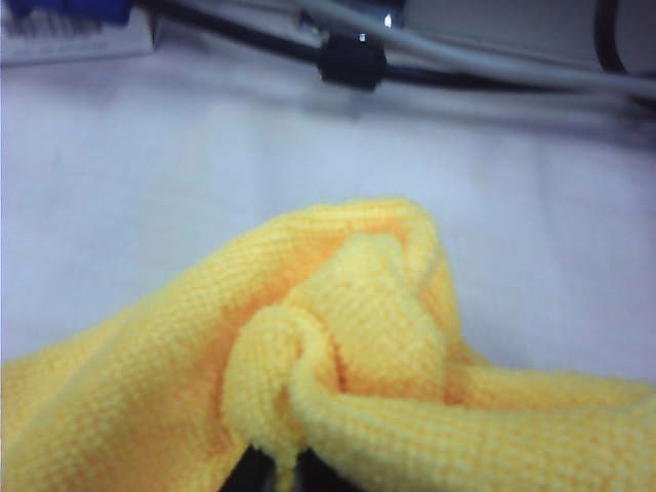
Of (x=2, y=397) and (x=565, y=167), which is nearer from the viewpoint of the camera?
(x=2, y=397)

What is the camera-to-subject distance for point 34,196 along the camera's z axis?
0.443 feet

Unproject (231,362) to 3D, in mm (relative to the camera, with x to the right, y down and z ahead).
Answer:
(-21, 25, 97)

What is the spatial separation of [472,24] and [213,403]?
16.8cm

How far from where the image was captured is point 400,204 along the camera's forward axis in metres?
0.12

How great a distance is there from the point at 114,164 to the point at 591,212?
155 millimetres

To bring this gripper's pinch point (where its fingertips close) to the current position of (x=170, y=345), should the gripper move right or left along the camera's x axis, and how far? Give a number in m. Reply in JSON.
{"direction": "left", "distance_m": 0.024}

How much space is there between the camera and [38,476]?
0.08 m

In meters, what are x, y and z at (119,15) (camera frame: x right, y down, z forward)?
(-0.073, -0.078, 0.159)

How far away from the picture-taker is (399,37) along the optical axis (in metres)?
0.17

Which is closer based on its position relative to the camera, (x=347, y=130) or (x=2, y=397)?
(x=2, y=397)

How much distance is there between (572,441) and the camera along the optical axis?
0.08 meters

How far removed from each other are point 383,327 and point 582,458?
1.53 inches

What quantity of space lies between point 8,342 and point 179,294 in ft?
0.16

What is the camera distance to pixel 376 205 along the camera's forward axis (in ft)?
0.39

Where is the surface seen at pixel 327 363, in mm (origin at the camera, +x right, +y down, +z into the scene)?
(-1, 23, 91)

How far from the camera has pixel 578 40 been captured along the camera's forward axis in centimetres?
18.0

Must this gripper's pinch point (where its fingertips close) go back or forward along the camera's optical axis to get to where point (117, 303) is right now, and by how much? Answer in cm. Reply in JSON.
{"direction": "forward", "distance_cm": 2.4}

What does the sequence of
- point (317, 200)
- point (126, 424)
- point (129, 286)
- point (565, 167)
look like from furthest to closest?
1. point (565, 167)
2. point (317, 200)
3. point (129, 286)
4. point (126, 424)

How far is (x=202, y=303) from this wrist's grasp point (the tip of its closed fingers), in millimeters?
31

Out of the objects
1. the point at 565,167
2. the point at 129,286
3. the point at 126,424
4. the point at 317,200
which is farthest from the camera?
the point at 565,167

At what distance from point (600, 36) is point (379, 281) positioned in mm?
148

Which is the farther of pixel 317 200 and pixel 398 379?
pixel 317 200

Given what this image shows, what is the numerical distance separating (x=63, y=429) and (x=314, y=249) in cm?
6.2

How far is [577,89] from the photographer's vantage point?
18.2 centimetres

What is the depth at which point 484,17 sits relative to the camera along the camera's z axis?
7.25 inches

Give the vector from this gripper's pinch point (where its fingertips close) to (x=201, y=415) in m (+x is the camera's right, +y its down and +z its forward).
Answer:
(-0.019, -0.002, 0.001)
